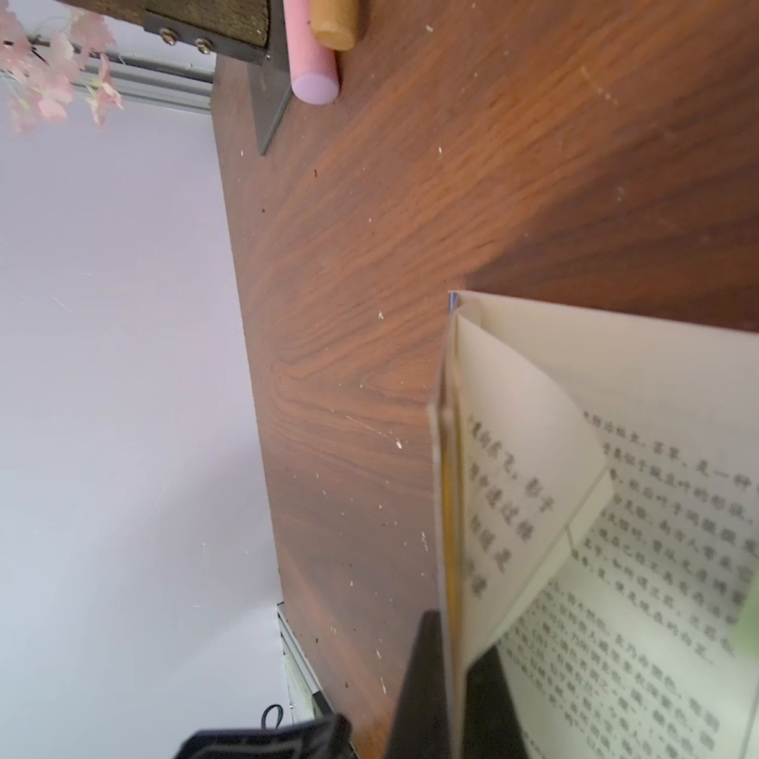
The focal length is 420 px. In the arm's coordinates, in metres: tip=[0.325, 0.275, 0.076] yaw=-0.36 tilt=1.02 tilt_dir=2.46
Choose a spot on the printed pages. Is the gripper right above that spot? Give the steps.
Printed pages: pixel (634, 538)
Where the gripper would land: (591, 548)
Error right in the picture ≈ 0.012 m
Error up in the picture ≈ 0.009 m
Picture right, in the arm's axes = (cos(yaw), sin(yaw)) = (cos(-0.36), sin(-0.36)) = (0.936, -0.352)
Picture up, in the arm's axes = (-sin(yaw), cos(yaw)) = (0.352, 0.936)
Move = error right · picture right + error up · picture up = 0.012 · (0.936, -0.352) + 0.009 · (0.352, 0.936) = (0.014, 0.004) m
New position = tip + move = (0.325, 0.275) + (0.014, 0.004) = (0.339, 0.279) m
Length of the move = √(0.014² + 0.004²) = 0.015 m
Lined up (within 0.02 m)? 0.015 < 0.02, so yes
